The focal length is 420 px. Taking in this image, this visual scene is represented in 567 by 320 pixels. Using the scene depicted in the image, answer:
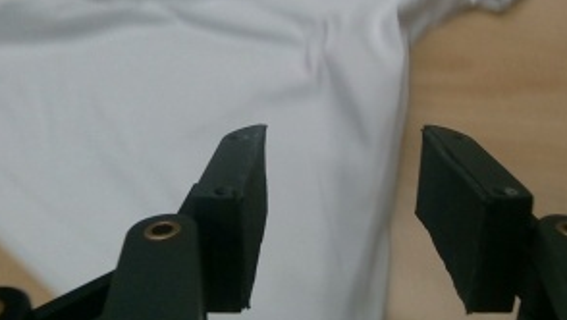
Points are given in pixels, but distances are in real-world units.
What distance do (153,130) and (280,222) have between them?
0.291 feet

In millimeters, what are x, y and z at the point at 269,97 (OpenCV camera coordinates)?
(-7, -33, 220)

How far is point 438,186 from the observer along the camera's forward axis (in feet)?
0.29

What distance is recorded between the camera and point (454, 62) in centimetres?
21.3

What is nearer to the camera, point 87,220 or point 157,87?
point 87,220

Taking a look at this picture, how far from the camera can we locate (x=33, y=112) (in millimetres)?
243

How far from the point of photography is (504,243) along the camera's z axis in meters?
0.07

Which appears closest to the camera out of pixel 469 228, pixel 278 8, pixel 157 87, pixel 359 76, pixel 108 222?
pixel 469 228

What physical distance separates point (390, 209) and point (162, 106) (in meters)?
0.13

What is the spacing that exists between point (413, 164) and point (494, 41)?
0.09 m

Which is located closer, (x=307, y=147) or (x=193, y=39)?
(x=307, y=147)

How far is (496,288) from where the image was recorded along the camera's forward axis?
0.241ft

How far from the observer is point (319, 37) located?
0.786 feet

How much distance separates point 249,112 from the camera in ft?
0.71

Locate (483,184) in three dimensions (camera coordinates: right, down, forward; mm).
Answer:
(35, 4, 72)

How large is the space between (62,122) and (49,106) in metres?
0.02

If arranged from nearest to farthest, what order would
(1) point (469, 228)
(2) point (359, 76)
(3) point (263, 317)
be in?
(1) point (469, 228) < (3) point (263, 317) < (2) point (359, 76)

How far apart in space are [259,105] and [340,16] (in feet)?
0.27

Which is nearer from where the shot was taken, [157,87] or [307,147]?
[307,147]

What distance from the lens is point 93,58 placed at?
0.862ft

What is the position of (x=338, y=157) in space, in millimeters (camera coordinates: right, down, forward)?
(25, -2, 192)

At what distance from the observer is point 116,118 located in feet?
0.76

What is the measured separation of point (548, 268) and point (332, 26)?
0.21m
